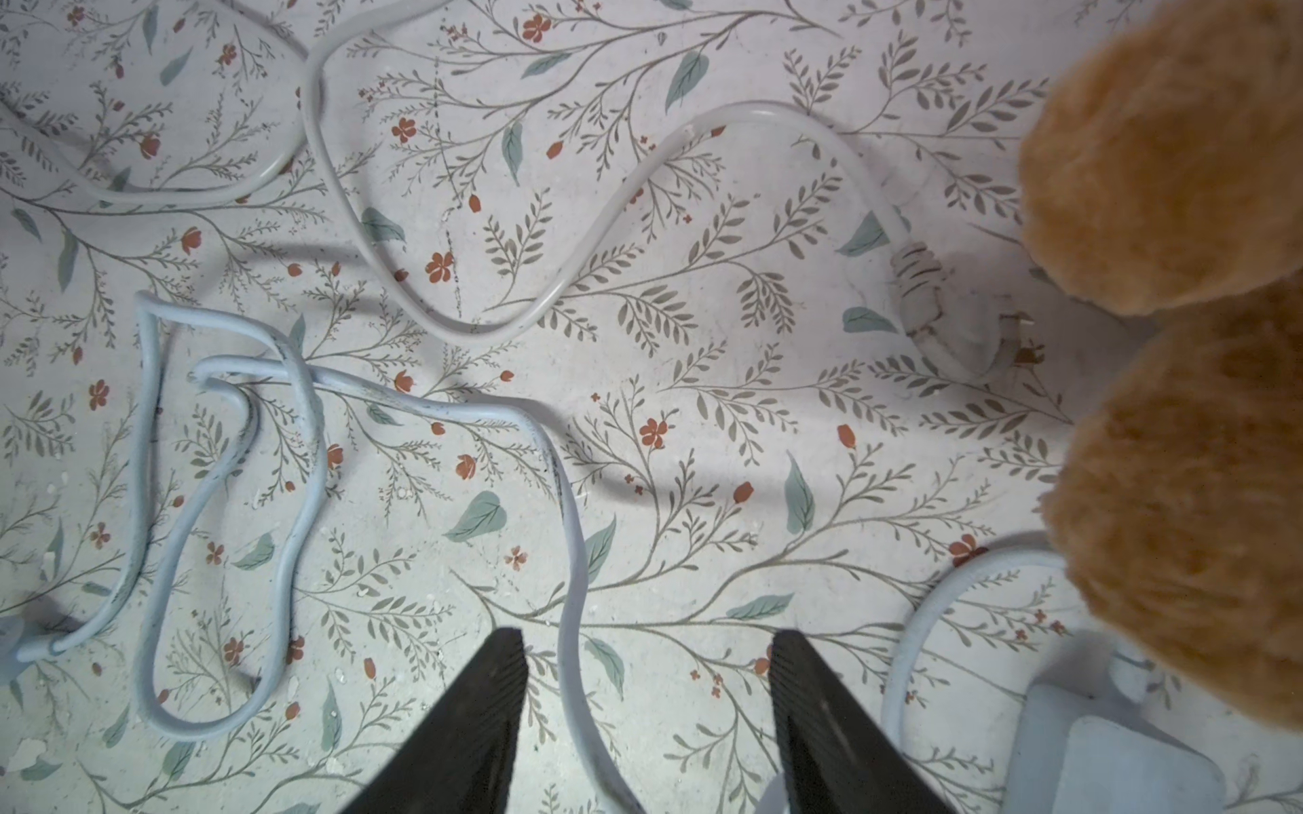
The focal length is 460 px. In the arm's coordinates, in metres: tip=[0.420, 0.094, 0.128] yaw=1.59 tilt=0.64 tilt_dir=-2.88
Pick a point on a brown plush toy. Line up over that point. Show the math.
Brown plush toy: pixel (1160, 171)
Going straight down, the gripper lands at: (692, 560)
Error right in the image: about 0.101 m
Error up in the image: about 0.090 m
Image right, in the arm's axes = (cos(yaw), sin(yaw)) = (cos(1.59), sin(1.59)) = (-0.019, 1.000)
Image up, in the arm's axes = (-sin(yaw), cos(yaw)) = (-1.000, -0.019)
Move = error right * image right + error up * image up = 0.101 * (-0.019, 1.000) + 0.090 * (-1.000, -0.019) = (-0.092, 0.099) m
Target = tip + move = (0.420, 0.094) + (-0.092, 0.099) = (0.328, 0.193) m
Distance to move = sqrt((-0.092)^2 + 0.099^2) = 0.135 m
Already lined up (within 0.02 m)? 0.135 >= 0.02, so no
